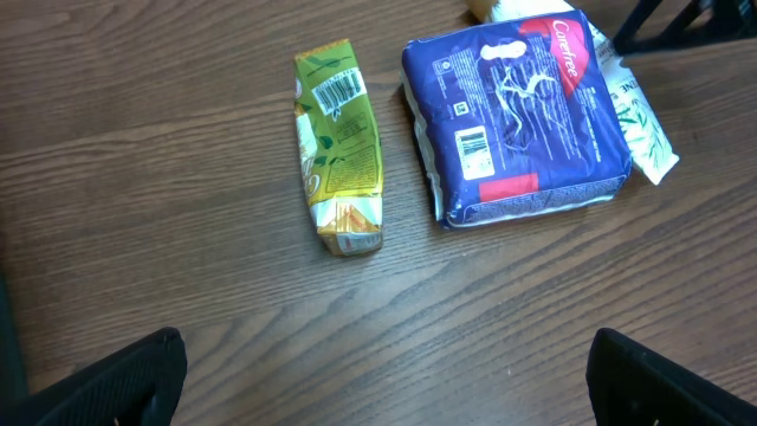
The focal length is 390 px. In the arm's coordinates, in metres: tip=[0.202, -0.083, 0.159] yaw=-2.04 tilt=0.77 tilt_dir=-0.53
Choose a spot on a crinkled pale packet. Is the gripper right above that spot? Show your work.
Crinkled pale packet: pixel (653, 155)
Where the gripper would land: (361, 340)
Gap right in the image: about 0.201 m
Gap up in the image: about 0.125 m
Image right, in the arm's axes = (cos(yaw), sin(yaw)) = (cos(-2.04), sin(-2.04)) = (-0.452, -0.892)
Image up, in the arm's axes = (-sin(yaw), cos(yaw)) = (0.892, -0.452)
Move = gap right * image right + gap up * image up = 0.201 * (-0.452, -0.892) + 0.125 * (0.892, -0.452) = (0.021, -0.236) m
New position = tip + move = (0.202, -0.083) + (0.021, -0.236) = (0.223, -0.319) m
Distance to move = sqrt(0.021^2 + (-0.236)^2) = 0.237 m
Lined up (within 0.02 m)? 0.237 >= 0.02, so no
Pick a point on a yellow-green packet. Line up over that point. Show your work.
Yellow-green packet: pixel (337, 130)
Where the gripper would land: (361, 340)
Gap right in the image: about -0.020 m
Gap up in the image: about 0.129 m
Image right, in the arm's axes = (cos(yaw), sin(yaw)) = (cos(-2.04), sin(-2.04)) = (-0.452, -0.892)
Image up, in the arm's axes = (-sin(yaw), cos(yaw)) = (0.892, -0.452)
Move = gap right * image right + gap up * image up = -0.020 * (-0.452, -0.892) + 0.129 * (0.892, -0.452) = (0.124, -0.040) m
New position = tip + move = (0.202, -0.083) + (0.124, -0.040) = (0.326, -0.123) m
Distance to move = sqrt(0.124^2 + (-0.040)^2) = 0.130 m
Lined up already (within 0.02 m)? 0.130 >= 0.02, so no
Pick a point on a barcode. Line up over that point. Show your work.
Barcode: pixel (343, 88)
Where the gripper would land: (361, 340)
Gap right in the image: about -0.016 m
Gap up in the image: about 0.152 m
Image right, in the arm's axes = (cos(yaw), sin(yaw)) = (cos(-2.04), sin(-2.04)) = (-0.452, -0.892)
Image up, in the arm's axes = (-sin(yaw), cos(yaw)) = (0.892, -0.452)
Move = gap right * image right + gap up * image up = -0.016 * (-0.452, -0.892) + 0.152 * (0.892, -0.452) = (0.143, -0.054) m
New position = tip + move = (0.202, -0.083) + (0.143, -0.054) = (0.345, -0.137) m
Distance to move = sqrt(0.143^2 + (-0.054)^2) = 0.153 m
Lined up already (within 0.02 m)? 0.153 >= 0.02, so no
